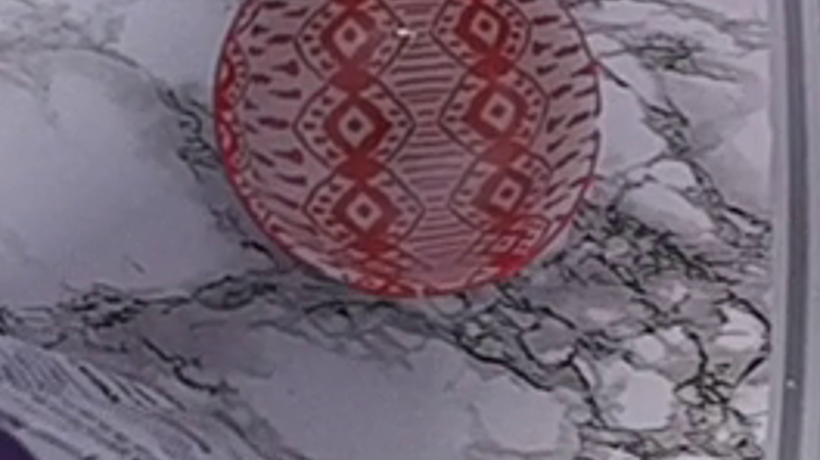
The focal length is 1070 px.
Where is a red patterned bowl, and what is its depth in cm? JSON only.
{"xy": [408, 107], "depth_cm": 36.4}
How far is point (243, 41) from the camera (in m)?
0.328
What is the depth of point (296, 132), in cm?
35.5
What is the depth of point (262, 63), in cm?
33.9
